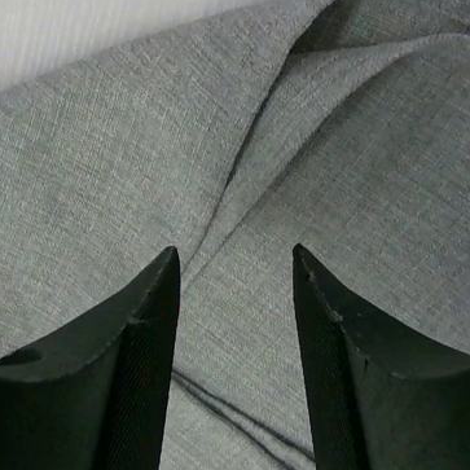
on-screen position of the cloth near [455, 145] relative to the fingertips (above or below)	above
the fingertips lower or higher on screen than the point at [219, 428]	higher
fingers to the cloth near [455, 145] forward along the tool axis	2 cm
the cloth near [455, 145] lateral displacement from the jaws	6 cm to the right
